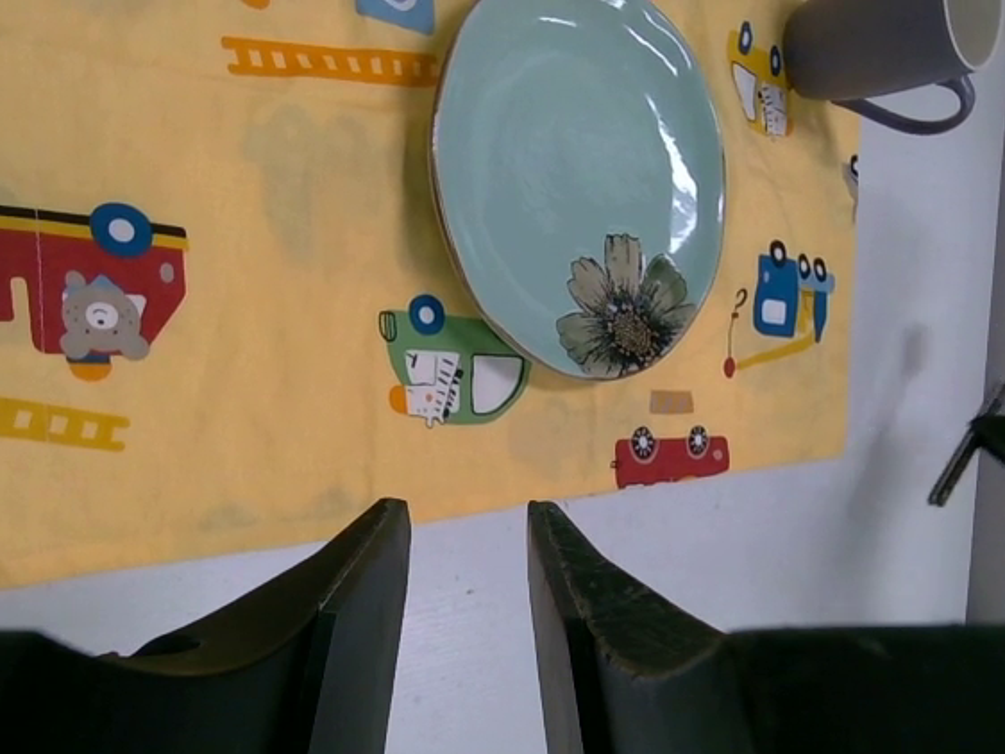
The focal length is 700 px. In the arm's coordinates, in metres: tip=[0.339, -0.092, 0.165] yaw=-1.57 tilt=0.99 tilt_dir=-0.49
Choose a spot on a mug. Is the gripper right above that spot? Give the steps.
Mug: at (853, 50)
Where the gripper would land: (248, 461)
Gap right in the picture ≈ 0.353 m
Gap up in the picture ≈ 0.233 m
Picture right, in the arm's axes = (cos(yaw), sin(yaw)) = (cos(-1.57), sin(-1.57)) = (0.001, -1.000)
Picture up, in the arm's axes = (-sin(yaw), cos(yaw)) = (1.000, 0.001)
Move = gap right × picture right + gap up × picture up = 0.353 × (0.001, -1.000) + 0.233 × (1.000, 0.001) = (0.233, -0.353) m
New position = tip + move = (0.339, -0.092) + (0.233, -0.353) = (0.572, -0.445) m
Distance to move = √(0.233² + (-0.353)²) = 0.423 m
Lined up (within 0.02 m)? 0.423 ≥ 0.02, so no
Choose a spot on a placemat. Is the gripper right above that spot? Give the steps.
Placemat: at (202, 333)
Where the gripper would land: (248, 461)
Gap right in the picture ≈ -0.016 m
Gap up in the picture ≈ 0.050 m
Picture right, in the arm's axes = (cos(yaw), sin(yaw)) = (cos(-1.57), sin(-1.57)) = (0.001, -1.000)
Picture up, in the arm's axes = (-sin(yaw), cos(yaw)) = (1.000, 0.001)
Move = gap right × picture right + gap up × picture up = -0.016 × (0.001, -1.000) + 0.050 × (1.000, 0.001) = (0.050, 0.016) m
New position = tip + move = (0.339, -0.092) + (0.050, 0.016) = (0.389, -0.076) m
Distance to move = √(0.050² + 0.016²) = 0.052 m
Lined up (within 0.02 m)? 0.052 ≥ 0.02, so no
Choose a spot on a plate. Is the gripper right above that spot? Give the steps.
Plate: at (580, 154)
Where the gripper would land: (248, 461)
Gap right in the picture ≈ 0.166 m
Gap up in the picture ≈ 0.147 m
Picture right, in the arm's axes = (cos(yaw), sin(yaw)) = (cos(-1.57), sin(-1.57)) = (0.001, -1.000)
Picture up, in the arm's axes = (-sin(yaw), cos(yaw)) = (1.000, 0.001)
Move = gap right × picture right + gap up × picture up = 0.166 × (0.001, -1.000) + 0.147 × (1.000, 0.001) = (0.147, -0.166) m
New position = tip + move = (0.339, -0.092) + (0.147, -0.166) = (0.486, -0.258) m
Distance to move = √(0.147² + (-0.166)²) = 0.222 m
Lined up (within 0.02 m)? 0.222 ≥ 0.02, so no
